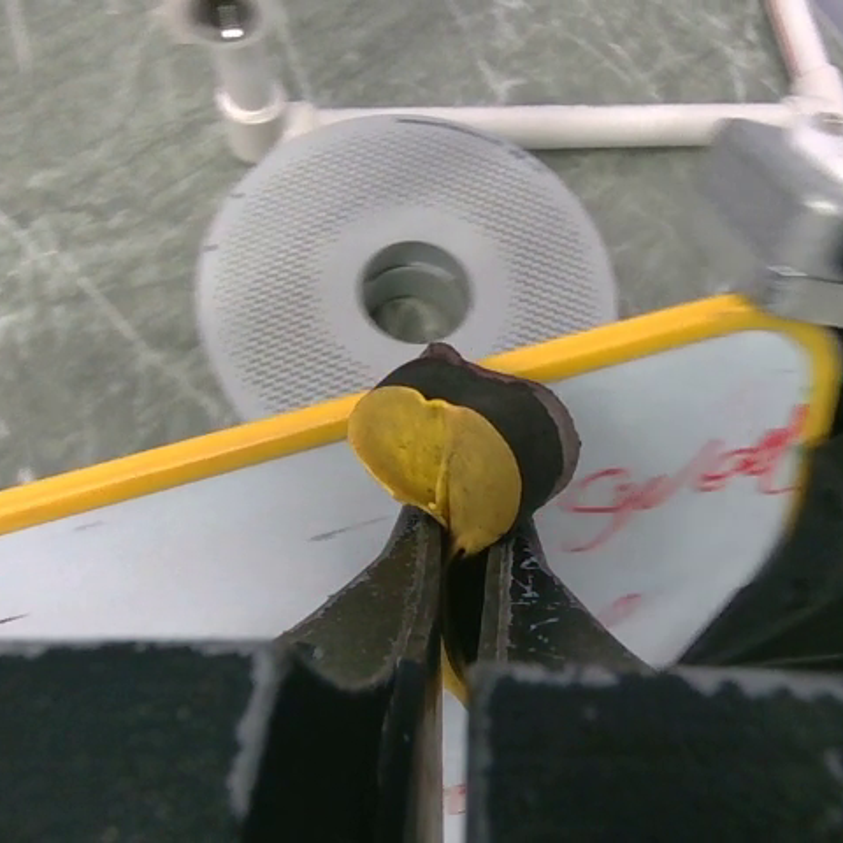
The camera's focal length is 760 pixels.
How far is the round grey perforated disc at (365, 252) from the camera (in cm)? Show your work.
True span ≈ 19.2 cm
Opposite edges: (196, 298), (573, 196)
Span in pixels = √((573 − 196)² + (298 − 196)²) = 391 px
Depth = focal length × true span ÷ span in pixels = 760 × 19.2 ÷ 391 = 37.3 cm
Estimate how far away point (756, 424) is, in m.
0.17
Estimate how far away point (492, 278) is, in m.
0.37
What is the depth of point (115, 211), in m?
0.42
